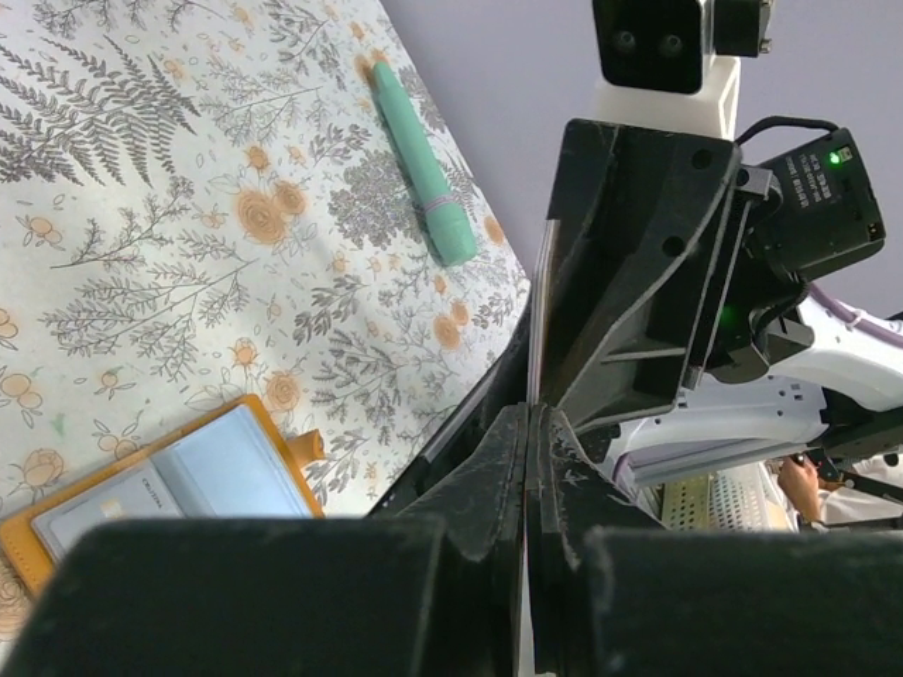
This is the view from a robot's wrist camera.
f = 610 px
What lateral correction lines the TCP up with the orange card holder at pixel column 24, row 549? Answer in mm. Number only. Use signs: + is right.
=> -240
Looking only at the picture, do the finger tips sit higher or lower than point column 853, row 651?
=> higher
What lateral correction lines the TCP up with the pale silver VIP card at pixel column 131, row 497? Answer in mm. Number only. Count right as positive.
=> -218
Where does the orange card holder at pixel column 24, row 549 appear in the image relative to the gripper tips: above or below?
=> below
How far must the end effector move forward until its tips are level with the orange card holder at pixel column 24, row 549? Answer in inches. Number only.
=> 1.0
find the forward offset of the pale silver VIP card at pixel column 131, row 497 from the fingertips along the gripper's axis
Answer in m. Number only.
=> 0.063
